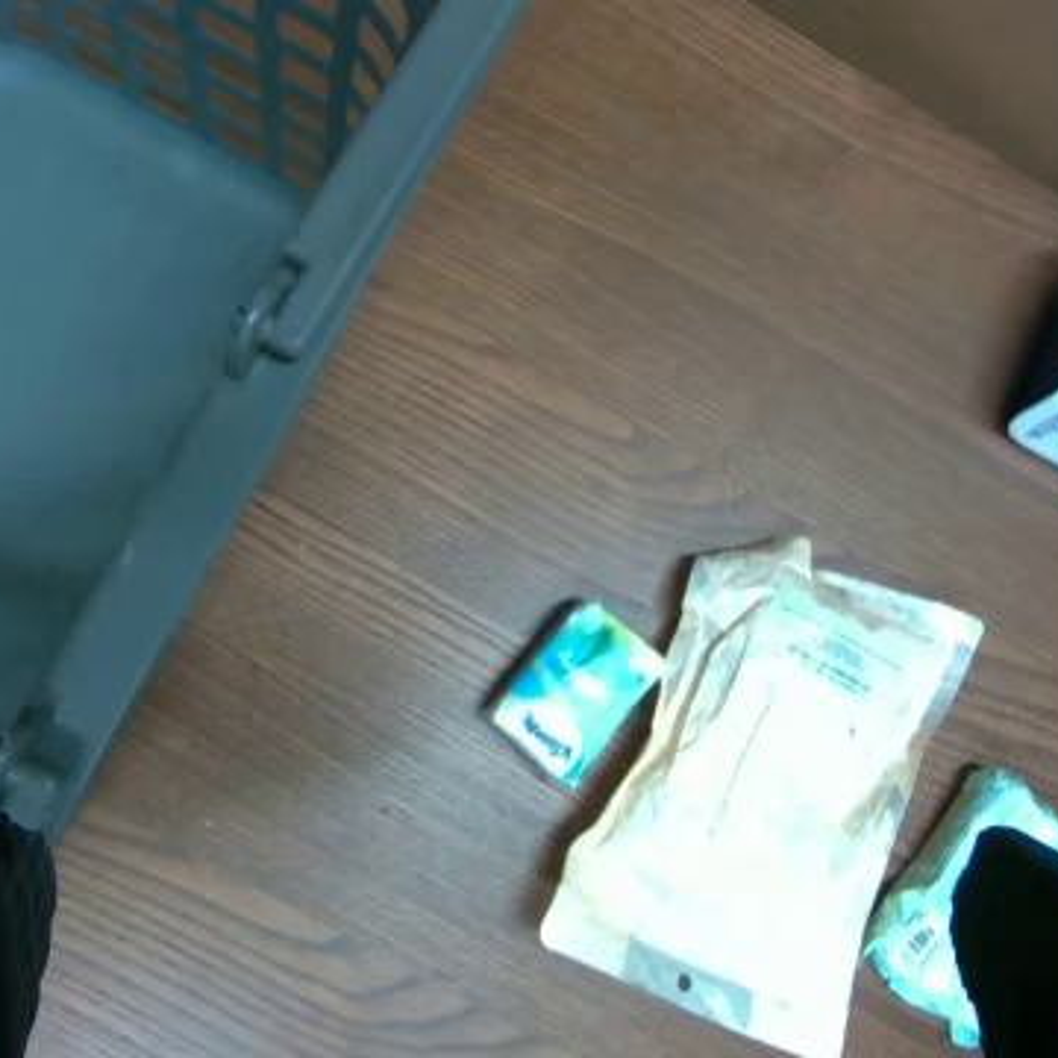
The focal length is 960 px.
Looking at the small teal packet, how wide is it? No need to be exact.
Answer: Looks like 50 mm.
What is the true length of the small teal packet, not its size in pixels? No need to be exact.
Answer: Maybe 73 mm.
I need the actual distance from the beige pouch at <727, 865> to the small teal packet at <589, 674>, not the on-screen one. No need to be exact.
Answer: Around 108 mm, point to point.
